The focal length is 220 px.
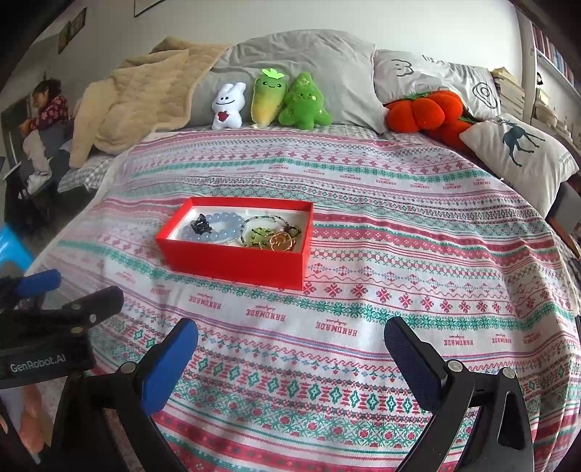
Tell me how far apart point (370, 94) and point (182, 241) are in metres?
0.822

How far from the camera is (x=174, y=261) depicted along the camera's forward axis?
9.93 inches

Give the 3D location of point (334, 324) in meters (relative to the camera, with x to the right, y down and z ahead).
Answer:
(0.040, 0.065, 0.204)

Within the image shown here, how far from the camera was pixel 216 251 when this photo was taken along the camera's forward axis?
222 mm

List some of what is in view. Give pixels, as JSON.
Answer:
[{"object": "gold ring", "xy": [281, 240]}]

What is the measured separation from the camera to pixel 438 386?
0.180 feet

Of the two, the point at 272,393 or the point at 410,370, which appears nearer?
the point at 410,370

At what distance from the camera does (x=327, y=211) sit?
32.6 centimetres

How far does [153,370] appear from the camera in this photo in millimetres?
62

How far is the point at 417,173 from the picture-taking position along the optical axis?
0.386 meters

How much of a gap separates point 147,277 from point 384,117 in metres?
0.848

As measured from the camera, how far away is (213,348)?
7.74 inches

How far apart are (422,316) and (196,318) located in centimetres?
24.4

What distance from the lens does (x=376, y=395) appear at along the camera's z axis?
155 millimetres

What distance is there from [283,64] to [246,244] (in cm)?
75.3

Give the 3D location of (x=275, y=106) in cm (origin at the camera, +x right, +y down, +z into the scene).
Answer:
(-5.2, -47.3, 59.6)

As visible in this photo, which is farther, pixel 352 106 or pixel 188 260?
pixel 352 106

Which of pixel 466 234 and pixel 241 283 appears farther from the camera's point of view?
pixel 466 234
